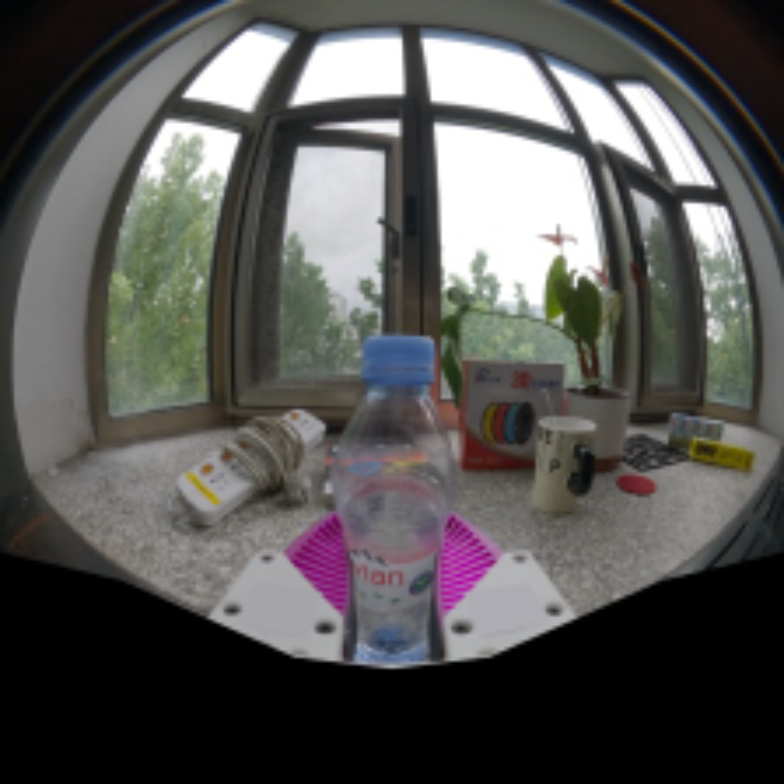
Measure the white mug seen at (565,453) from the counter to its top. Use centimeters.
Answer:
13 cm
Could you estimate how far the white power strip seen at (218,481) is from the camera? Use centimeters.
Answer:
37 cm
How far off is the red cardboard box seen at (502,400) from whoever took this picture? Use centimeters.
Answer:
55 cm
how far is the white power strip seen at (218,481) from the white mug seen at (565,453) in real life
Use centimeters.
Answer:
47 cm
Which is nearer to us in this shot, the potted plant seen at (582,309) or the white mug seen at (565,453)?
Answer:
the white mug
